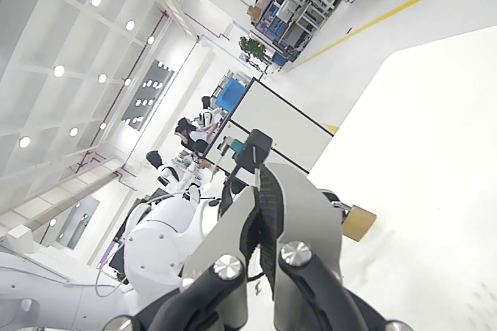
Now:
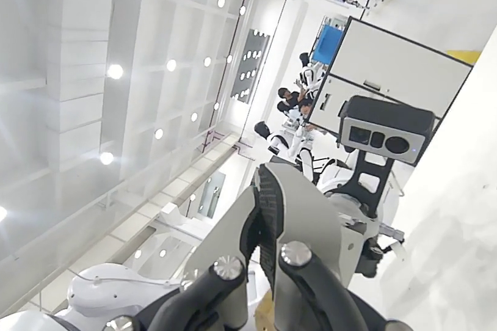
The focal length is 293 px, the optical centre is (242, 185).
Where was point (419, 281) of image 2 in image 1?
hidden
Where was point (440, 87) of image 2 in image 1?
[311, 150]
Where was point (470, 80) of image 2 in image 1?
[330, 146]
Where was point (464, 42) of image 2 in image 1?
[333, 119]
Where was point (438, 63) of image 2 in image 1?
[313, 131]
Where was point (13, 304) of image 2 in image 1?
out of view
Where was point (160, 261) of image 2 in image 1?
out of view
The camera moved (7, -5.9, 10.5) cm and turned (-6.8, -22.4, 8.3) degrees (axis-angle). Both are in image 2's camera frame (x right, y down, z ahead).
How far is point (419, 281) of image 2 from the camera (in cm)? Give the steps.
Same point in image 1: hidden, so can't triangulate
Estimated depth ≈ 39.0 cm
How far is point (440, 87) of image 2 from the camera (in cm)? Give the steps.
Same point in image 1: (311, 150)
Lens distortion: too large to triangulate
Estimated depth ≈ 177.7 cm
